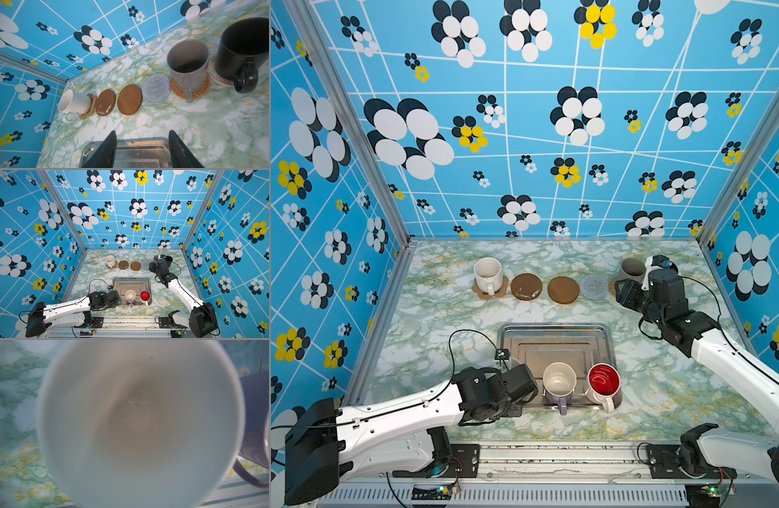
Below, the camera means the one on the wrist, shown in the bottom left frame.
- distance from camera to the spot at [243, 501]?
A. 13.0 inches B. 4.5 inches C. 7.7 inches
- C
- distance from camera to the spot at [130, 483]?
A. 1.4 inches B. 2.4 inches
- B
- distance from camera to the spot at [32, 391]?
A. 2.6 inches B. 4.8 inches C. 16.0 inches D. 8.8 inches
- B
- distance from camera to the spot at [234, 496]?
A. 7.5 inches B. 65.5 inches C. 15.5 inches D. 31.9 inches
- A
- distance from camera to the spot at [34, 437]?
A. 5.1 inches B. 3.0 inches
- A
